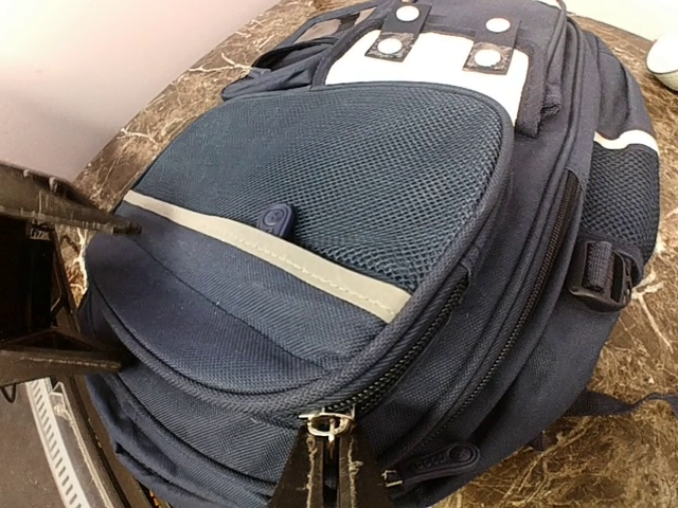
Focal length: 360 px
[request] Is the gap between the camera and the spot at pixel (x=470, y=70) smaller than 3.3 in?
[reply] no
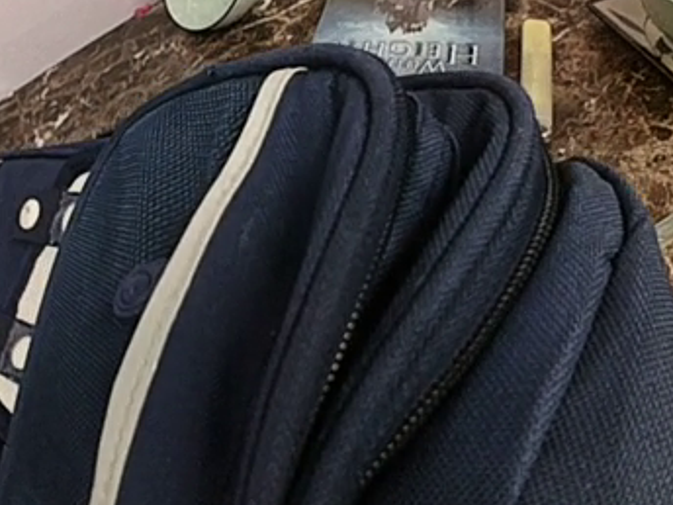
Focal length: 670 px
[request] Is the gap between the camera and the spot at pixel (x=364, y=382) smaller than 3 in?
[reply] no
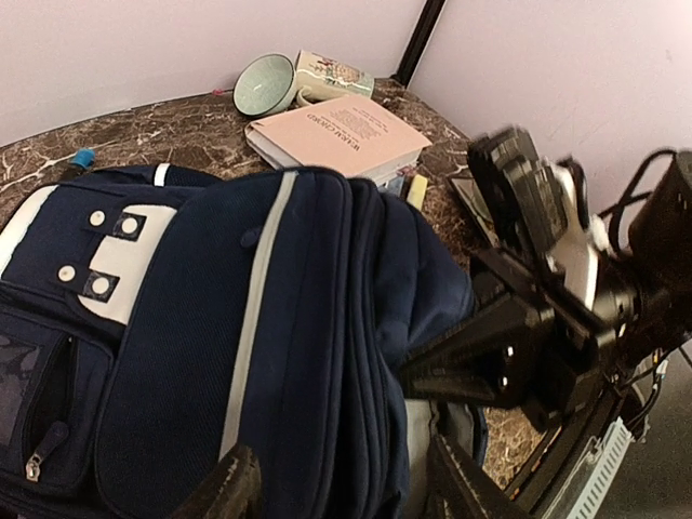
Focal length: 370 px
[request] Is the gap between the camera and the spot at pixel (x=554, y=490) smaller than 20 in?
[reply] yes
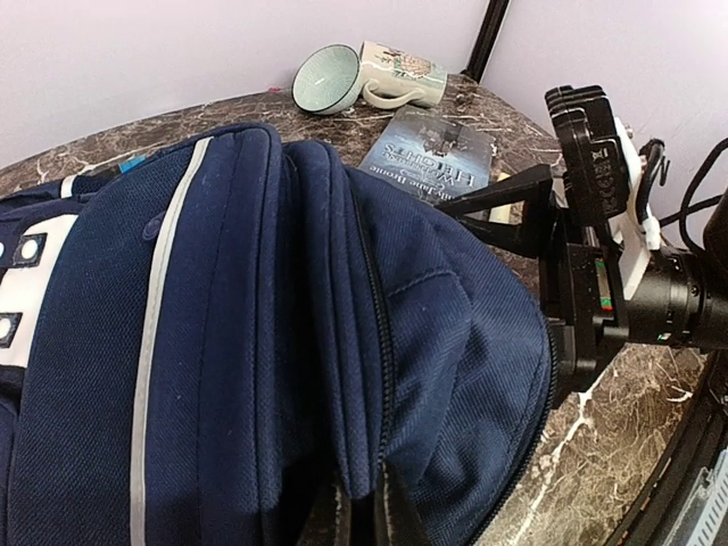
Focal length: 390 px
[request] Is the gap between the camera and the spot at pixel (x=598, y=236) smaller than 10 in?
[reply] yes
